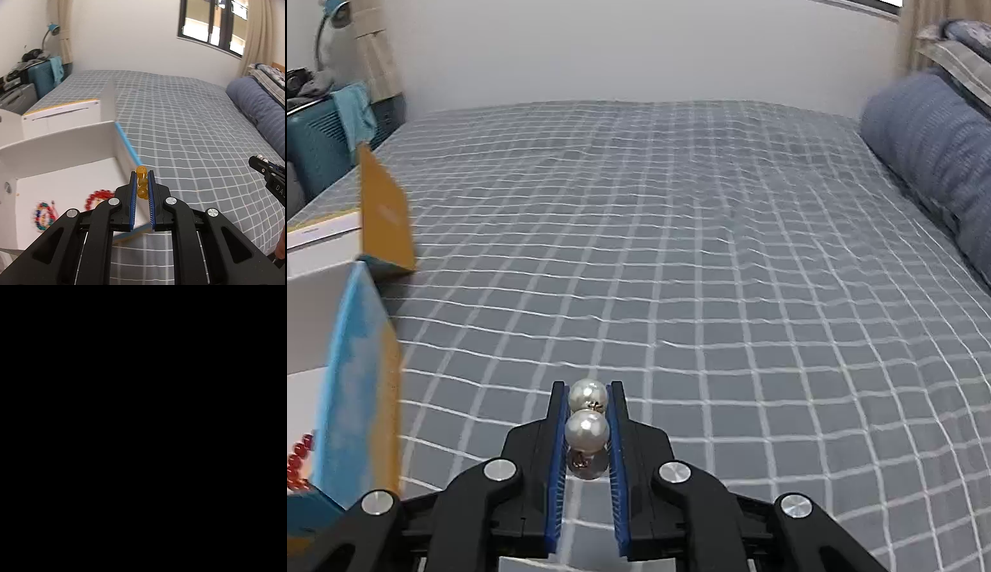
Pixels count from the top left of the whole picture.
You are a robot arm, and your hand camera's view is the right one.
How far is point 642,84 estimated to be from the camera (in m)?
1.084

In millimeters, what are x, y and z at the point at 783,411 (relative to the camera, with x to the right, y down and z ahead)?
(128, 107, 316)

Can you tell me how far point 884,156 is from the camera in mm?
831

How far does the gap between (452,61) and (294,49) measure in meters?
0.617

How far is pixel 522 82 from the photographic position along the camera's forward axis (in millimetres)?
1097

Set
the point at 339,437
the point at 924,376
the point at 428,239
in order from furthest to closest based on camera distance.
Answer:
1. the point at 428,239
2. the point at 924,376
3. the point at 339,437

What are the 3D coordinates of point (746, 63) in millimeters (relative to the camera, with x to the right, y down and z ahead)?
(336, -659, 1009)

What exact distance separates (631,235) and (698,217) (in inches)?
4.95

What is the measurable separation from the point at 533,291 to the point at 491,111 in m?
0.896

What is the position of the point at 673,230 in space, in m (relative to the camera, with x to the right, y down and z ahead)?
(0.052, -0.083, 0.592)

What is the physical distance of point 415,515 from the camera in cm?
5.9

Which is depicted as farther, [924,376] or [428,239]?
[428,239]

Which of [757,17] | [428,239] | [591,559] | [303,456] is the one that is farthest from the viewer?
[757,17]

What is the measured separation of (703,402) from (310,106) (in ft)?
4.144

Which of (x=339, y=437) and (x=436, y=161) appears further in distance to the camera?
(x=436, y=161)

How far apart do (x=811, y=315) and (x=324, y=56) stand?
65.97 inches

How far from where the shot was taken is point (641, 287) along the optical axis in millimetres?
472

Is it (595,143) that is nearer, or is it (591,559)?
(591,559)

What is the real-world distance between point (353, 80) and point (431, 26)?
33.6 cm

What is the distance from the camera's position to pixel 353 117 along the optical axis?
2.925ft

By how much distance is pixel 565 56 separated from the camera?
104.1 cm

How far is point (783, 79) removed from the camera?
1021 mm

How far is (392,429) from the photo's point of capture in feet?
0.893
